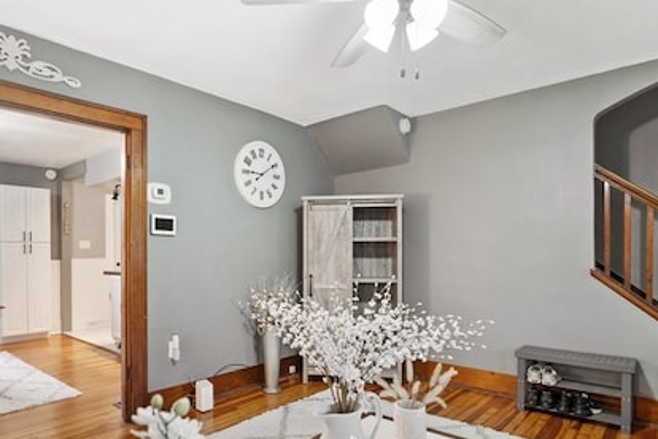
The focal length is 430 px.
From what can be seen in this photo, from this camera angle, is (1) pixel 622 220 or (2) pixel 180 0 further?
(1) pixel 622 220

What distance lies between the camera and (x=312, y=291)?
3.86 meters

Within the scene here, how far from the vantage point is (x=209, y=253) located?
333 cm

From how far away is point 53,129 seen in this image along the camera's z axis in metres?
4.06

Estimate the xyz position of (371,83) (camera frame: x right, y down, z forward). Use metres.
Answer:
(0.29, -1.01, 3.37)

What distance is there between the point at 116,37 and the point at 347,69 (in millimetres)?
1498

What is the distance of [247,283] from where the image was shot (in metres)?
3.63

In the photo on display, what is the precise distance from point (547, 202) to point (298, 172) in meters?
2.11

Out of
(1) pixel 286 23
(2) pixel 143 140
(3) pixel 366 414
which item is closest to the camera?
(3) pixel 366 414

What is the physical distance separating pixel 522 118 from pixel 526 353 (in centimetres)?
181

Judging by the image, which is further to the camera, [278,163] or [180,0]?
[278,163]

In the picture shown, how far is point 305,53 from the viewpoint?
110 inches

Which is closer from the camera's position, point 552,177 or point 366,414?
point 366,414

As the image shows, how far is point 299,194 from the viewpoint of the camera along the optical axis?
423 cm

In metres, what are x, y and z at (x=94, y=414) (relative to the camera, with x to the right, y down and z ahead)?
(-1.69, 1.40, 2.83)

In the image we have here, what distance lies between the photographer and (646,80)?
320 cm

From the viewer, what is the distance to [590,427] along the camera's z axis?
2914 millimetres

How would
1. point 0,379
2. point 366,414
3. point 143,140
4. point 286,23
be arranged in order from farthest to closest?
point 0,379 > point 143,140 > point 286,23 > point 366,414

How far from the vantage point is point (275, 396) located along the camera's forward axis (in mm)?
3348

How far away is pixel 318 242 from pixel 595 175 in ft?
7.00

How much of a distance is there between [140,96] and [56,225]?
391 centimetres

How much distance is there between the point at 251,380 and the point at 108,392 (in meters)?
1.19

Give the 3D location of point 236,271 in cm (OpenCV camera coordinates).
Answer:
(-80, 44, 354)
